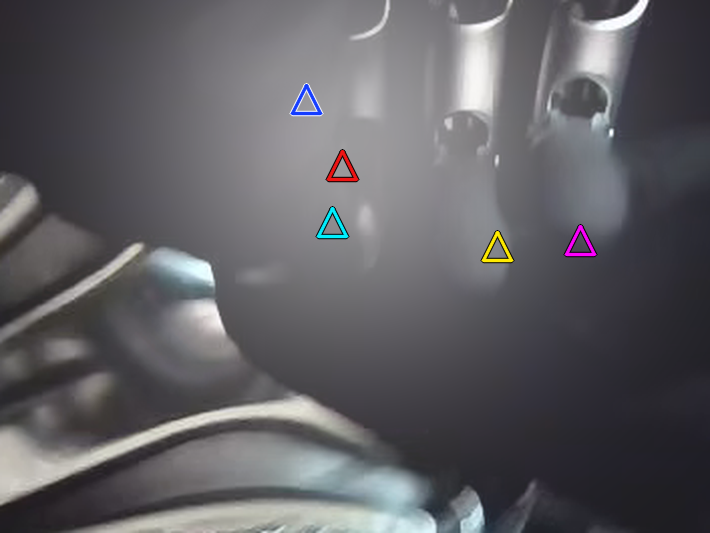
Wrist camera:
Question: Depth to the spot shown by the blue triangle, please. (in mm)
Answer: It's roughly 69 mm from the lens.

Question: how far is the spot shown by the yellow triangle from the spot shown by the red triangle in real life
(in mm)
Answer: About 23 mm apart.

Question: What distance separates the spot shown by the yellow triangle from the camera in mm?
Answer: It's roughly 82 mm from the lens.

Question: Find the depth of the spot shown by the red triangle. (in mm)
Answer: It's roughly 75 mm from the lens.

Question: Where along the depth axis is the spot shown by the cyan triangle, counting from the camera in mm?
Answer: Approximately 80 mm.

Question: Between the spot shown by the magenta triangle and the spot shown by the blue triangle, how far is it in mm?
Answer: Around 40 mm, point to point.

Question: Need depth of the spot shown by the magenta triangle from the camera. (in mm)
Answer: Somewhere near 83 mm.

